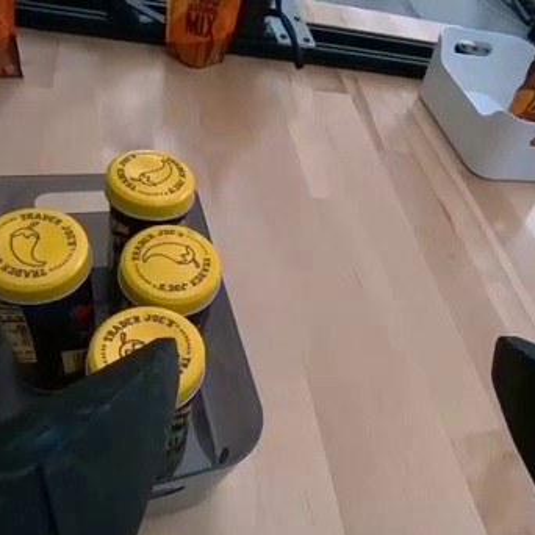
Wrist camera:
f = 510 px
The yellow-lidded spice jar at <171, 265> is located 16 centimetres from the end effector's fingertips.
The axial distance from the jaws to the yellow-lidded brown jar at <32, 247> is 13 centimetres.
To line up with the yellow-lidded brown jar at <32, 247>, the gripper must shift left.
